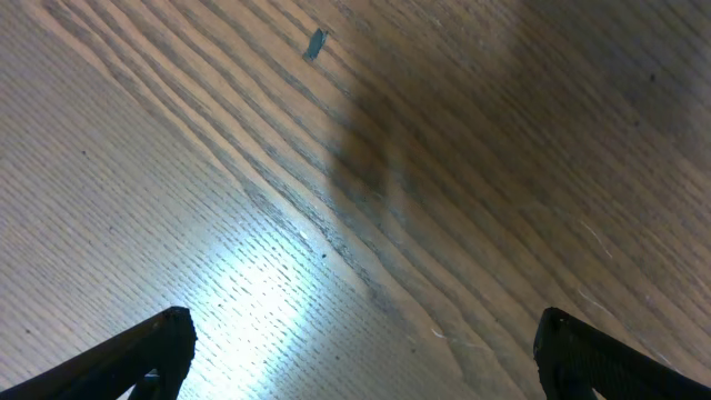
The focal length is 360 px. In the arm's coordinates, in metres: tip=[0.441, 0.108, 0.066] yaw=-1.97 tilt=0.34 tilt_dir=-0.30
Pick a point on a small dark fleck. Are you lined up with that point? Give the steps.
Small dark fleck: at (319, 37)
Going straight down, the gripper lands at: (362, 250)
Gap right in the picture ≈ -0.020 m
Gap up in the picture ≈ 0.100 m
Picture right, in the arm's axes = (cos(yaw), sin(yaw)) = (cos(-1.97), sin(-1.97)) = (-0.389, -0.921)
Picture up, in the arm's axes = (-sin(yaw), cos(yaw)) = (0.921, -0.389)
Move = gap right · picture right + gap up · picture up = -0.020 · (-0.389, -0.921) + 0.100 · (0.921, -0.389) = (0.100, -0.020) m
Goal = tip + move = (0.441, 0.108) + (0.100, -0.020) = (0.541, 0.088) m
Length of the move = √(0.100² + (-0.020)²) = 0.102 m
Lined up (within 0.02 m)? 0.102 ≥ 0.02, so no
